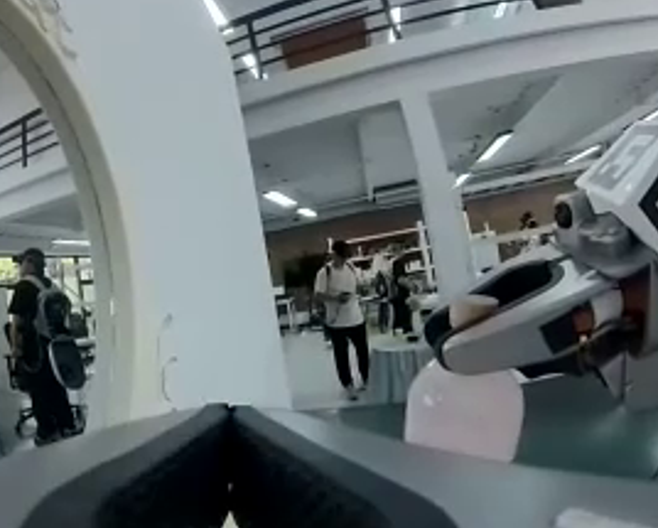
How far into the scene is the point at (440, 182), counting from the camera, in m? Digits only. Answer: 2.86
How far into the scene is the point at (106, 3), counting from the camera, in m? Digits only. Answer: 0.39
Need depth of the point at (178, 158) from the camera. Use m. Digits only. Answer: 0.59
What's the camera depth reading for the point at (531, 349), in m? Digits only. Answer: 0.21
